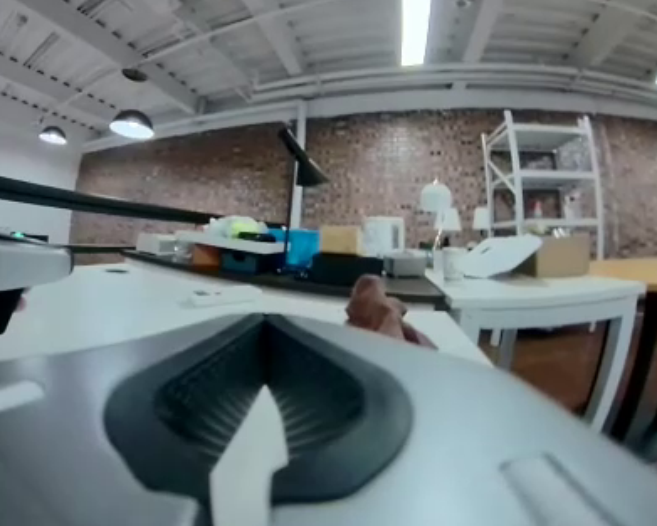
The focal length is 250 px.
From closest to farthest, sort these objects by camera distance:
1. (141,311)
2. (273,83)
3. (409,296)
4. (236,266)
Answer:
(141,311)
(409,296)
(236,266)
(273,83)

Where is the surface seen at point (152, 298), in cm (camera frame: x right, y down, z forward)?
(-29.7, 7.7, 38.0)

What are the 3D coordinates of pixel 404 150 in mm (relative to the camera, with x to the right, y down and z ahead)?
(906, -1224, 2721)

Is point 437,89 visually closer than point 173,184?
Yes

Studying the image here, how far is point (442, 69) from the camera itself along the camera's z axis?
2.171 m

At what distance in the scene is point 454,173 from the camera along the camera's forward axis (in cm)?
264.8

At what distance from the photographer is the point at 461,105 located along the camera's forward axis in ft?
8.276

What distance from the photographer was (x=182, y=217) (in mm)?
1307

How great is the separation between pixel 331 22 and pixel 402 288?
2639mm

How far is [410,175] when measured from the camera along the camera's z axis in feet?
8.982

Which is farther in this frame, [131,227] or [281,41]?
[131,227]

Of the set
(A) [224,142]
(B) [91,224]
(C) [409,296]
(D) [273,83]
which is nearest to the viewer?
(C) [409,296]

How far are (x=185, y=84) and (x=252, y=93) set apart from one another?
1.242m

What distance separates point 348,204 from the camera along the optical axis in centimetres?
289.4

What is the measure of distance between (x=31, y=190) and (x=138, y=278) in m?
0.636

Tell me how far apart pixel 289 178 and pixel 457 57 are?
7.933 ft

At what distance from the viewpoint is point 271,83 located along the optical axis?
7.941 ft

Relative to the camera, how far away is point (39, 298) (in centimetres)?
23.5

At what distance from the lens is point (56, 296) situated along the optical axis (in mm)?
262

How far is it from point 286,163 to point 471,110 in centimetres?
235.2

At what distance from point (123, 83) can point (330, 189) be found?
3.560 metres

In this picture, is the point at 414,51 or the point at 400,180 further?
the point at 400,180

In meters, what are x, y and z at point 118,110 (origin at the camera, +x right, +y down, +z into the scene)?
(-3.894, -2.719, 3.086)
